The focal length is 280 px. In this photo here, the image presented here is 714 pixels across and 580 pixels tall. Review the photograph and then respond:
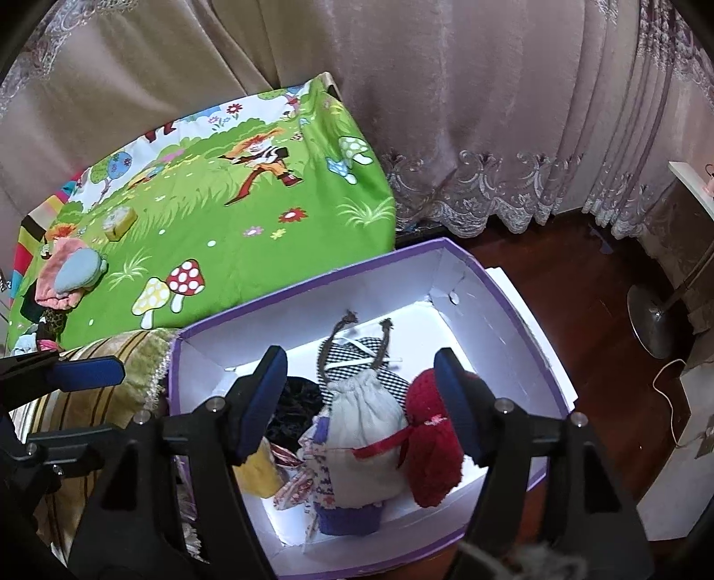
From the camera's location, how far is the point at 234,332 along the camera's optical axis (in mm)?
256

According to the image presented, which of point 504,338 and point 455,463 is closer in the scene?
point 455,463

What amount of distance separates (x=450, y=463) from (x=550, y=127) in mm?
926

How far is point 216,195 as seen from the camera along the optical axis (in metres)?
0.370

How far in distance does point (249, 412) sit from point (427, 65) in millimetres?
718

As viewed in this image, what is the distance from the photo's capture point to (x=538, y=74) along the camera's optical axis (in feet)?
1.546

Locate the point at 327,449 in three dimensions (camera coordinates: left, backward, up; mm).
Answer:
(30, -210, -153)

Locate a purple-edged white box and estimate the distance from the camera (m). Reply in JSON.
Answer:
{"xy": [512, 312], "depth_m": 0.219}

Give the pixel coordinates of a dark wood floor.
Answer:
(602, 312)

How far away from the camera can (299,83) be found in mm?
582

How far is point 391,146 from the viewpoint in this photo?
0.696m

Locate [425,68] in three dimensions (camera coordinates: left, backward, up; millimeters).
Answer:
(-153, -502, 499)

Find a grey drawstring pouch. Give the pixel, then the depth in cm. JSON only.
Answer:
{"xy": [366, 428], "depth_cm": 21.6}

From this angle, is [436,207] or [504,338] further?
[436,207]

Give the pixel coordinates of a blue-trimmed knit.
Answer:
(348, 519)

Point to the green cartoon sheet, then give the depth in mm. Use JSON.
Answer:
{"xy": [232, 222], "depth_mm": 325}

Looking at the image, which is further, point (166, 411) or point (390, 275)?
point (390, 275)

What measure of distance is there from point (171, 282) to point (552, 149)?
106.8cm

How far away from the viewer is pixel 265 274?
0.887 ft

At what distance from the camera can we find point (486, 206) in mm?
880

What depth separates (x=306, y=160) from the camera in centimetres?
40.7

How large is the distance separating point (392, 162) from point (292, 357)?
627 millimetres
